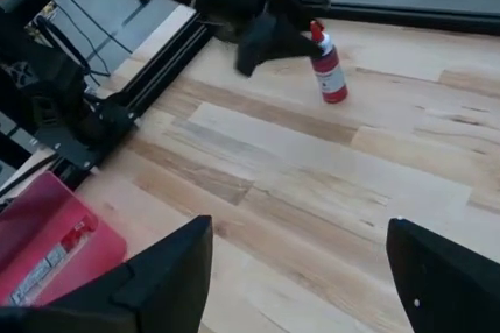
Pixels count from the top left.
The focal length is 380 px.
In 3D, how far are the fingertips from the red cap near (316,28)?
39.1 centimeters.
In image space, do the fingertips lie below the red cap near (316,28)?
Yes.
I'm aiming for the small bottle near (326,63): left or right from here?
Right.
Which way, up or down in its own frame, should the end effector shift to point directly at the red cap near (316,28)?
Up.
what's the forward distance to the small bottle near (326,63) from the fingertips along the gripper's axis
38.2 centimeters.
